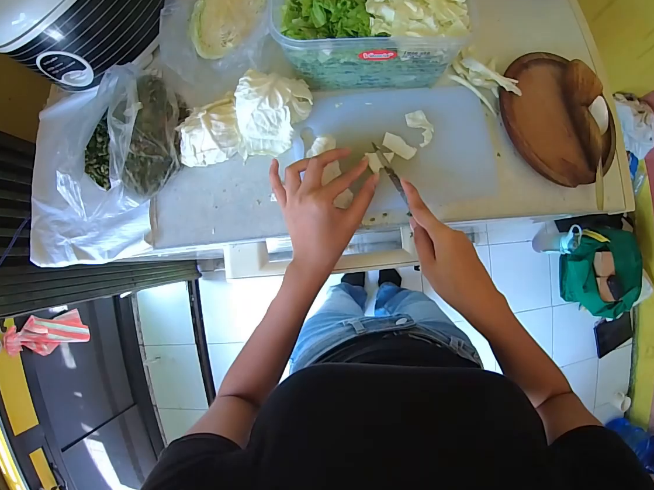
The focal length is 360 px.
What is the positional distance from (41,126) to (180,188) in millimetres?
312

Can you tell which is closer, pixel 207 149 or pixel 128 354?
pixel 207 149

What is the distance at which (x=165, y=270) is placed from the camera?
105.3cm

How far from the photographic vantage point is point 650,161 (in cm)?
108.6

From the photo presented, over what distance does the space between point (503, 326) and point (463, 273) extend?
0.07 metres

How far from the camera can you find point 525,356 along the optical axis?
0.33 m

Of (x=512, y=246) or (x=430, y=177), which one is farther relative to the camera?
(x=512, y=246)

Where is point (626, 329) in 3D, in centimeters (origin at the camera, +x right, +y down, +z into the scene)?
(142.5, 40.3, 124.3)

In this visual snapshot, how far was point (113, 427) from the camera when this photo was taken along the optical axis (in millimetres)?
1390

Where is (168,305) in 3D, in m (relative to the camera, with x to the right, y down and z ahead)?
(-0.652, 0.242, 1.356)

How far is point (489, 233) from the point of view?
131.3 cm

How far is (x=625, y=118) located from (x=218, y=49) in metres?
1.41

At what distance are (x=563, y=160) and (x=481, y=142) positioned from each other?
12.0 cm

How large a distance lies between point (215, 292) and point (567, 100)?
1.32 metres

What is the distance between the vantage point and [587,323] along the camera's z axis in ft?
4.12

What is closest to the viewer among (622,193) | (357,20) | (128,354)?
(357,20)

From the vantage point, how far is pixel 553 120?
39.2cm

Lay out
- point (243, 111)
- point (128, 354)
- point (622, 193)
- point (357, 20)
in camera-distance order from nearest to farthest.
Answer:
point (357, 20) < point (243, 111) < point (622, 193) < point (128, 354)

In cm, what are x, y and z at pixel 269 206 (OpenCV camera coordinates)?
(-6.8, -4.5, 42.1)

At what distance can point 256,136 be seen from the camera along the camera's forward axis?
394 mm

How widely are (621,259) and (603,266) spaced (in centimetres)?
9.0

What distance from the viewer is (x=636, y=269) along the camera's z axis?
100.9 centimetres
